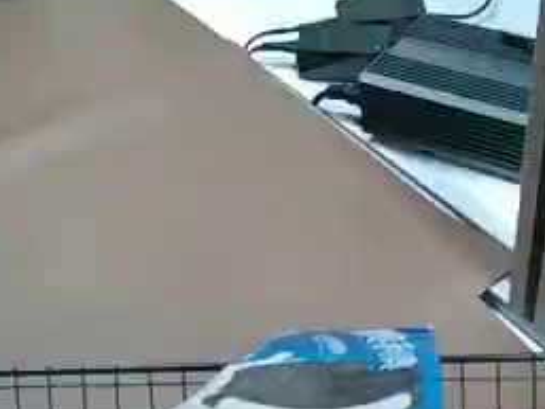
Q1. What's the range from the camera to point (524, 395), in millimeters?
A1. Close to 470 mm.

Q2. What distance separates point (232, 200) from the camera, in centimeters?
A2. Around 65 cm.

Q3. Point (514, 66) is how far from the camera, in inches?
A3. It's about 26 in away.

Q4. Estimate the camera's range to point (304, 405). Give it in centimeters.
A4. Somewhere near 18 cm.

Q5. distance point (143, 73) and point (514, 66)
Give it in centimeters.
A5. About 35 cm, straight-line.

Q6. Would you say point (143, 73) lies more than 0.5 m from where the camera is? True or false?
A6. True

